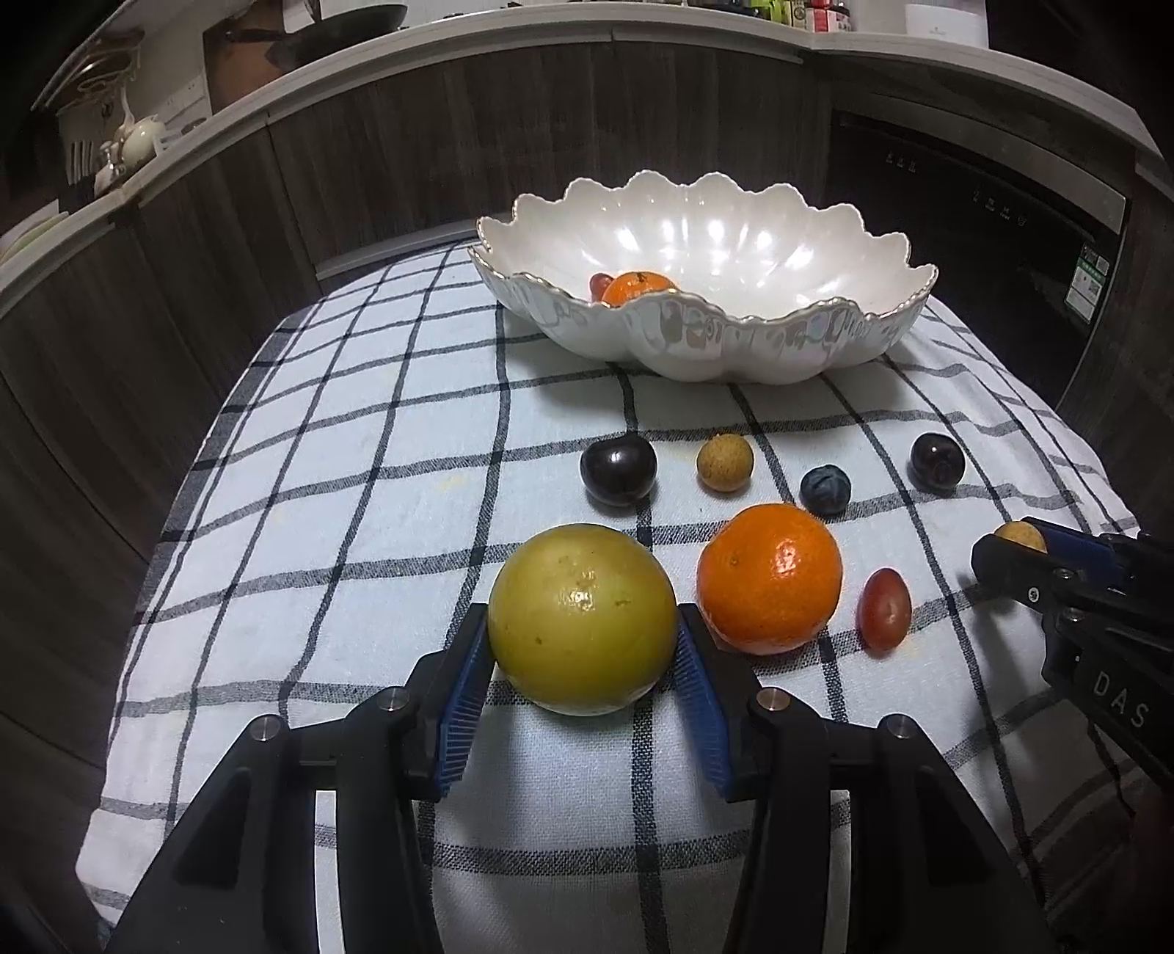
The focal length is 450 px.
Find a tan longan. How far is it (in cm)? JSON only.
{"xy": [726, 461], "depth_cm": 16.4}
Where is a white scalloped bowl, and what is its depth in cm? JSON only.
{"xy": [734, 344], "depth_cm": 16.1}
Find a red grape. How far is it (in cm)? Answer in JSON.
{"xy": [885, 609], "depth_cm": 11.8}
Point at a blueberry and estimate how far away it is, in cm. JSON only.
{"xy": [825, 489], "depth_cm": 15.7}
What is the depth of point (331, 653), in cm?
14.0
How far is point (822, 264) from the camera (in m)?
0.271
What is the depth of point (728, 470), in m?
0.164
